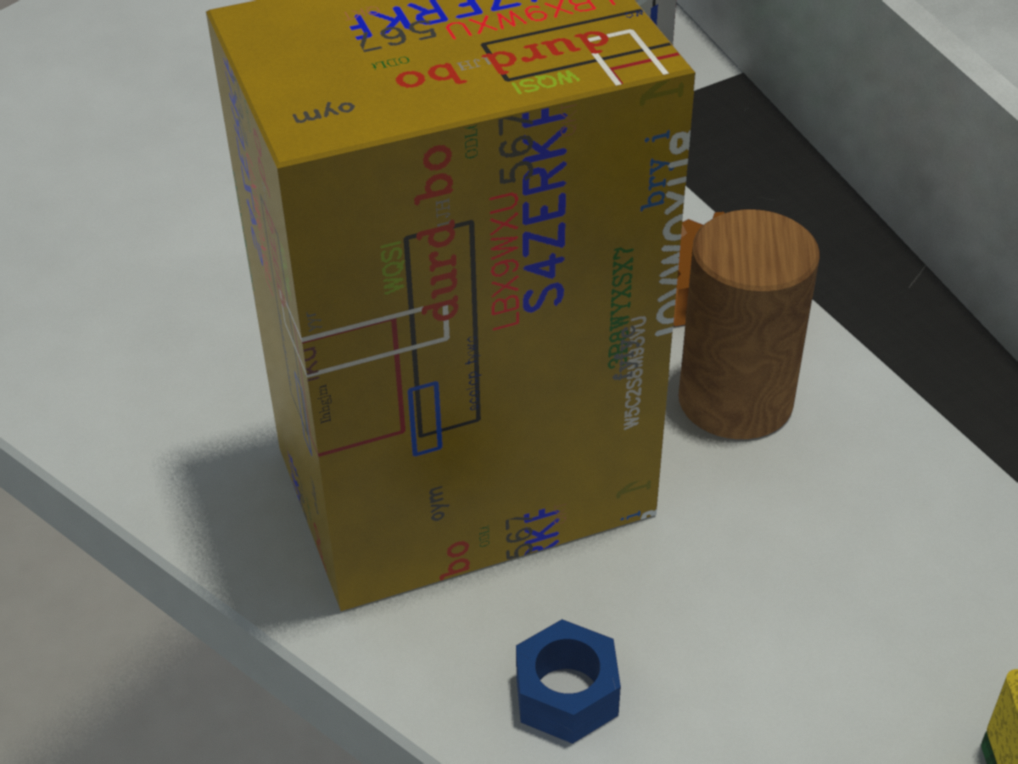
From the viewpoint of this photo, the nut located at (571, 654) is 40.5 cm away.
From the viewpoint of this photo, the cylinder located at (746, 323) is 43.4 cm away.
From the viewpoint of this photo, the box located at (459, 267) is 35.4 cm away.
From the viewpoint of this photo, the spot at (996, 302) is 49.2 cm away.
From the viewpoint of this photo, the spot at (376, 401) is 37.3 cm away.
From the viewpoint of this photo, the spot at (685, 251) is 50.6 cm away.
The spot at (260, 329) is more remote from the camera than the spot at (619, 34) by 7.8 cm.
